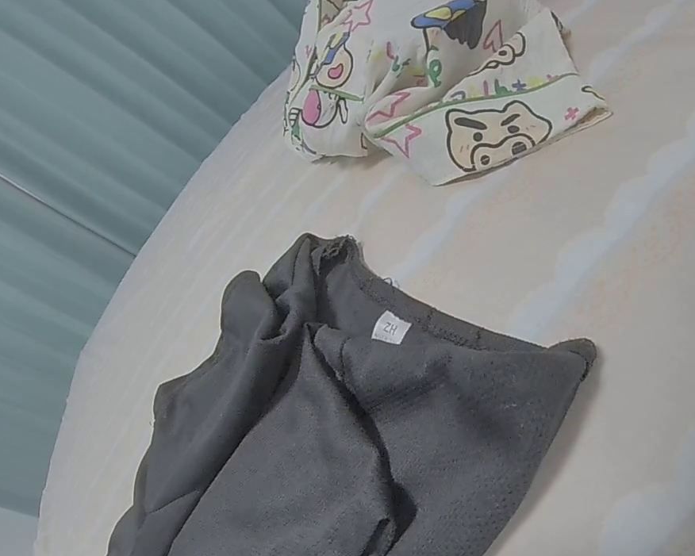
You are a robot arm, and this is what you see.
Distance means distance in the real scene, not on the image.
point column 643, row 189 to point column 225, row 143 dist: 108.2 cm
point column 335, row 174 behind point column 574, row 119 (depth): 17.2 cm
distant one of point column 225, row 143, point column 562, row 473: point column 225, row 143
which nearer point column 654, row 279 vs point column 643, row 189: point column 654, row 279
